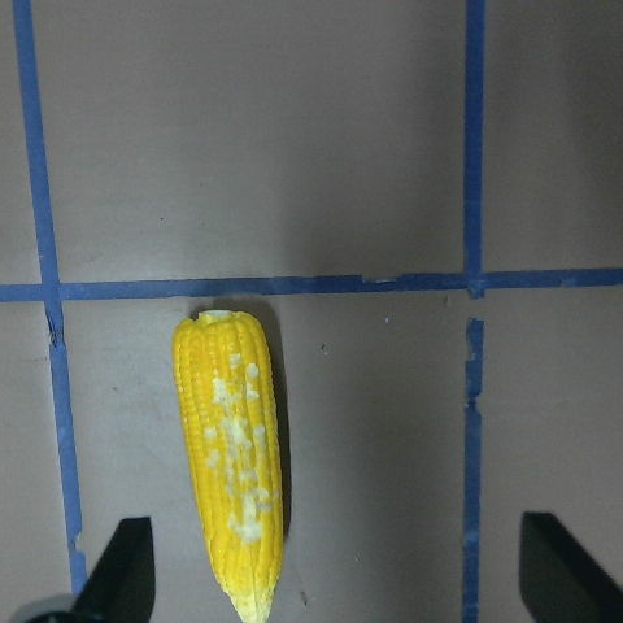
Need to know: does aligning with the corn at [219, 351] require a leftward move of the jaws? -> yep
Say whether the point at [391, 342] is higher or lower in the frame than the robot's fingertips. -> higher
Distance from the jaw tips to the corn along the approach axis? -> 143 millimetres
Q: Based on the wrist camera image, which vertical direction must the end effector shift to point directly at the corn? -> up
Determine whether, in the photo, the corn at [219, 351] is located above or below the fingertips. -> above
